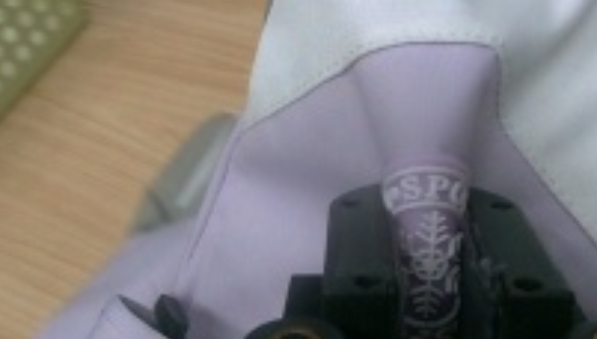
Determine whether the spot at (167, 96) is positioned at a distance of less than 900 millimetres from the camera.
yes

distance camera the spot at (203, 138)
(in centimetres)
36.5 centimetres

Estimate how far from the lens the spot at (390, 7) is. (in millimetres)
96 millimetres

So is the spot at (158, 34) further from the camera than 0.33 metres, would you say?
yes

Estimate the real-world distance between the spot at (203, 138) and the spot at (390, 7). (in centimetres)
27.6 centimetres

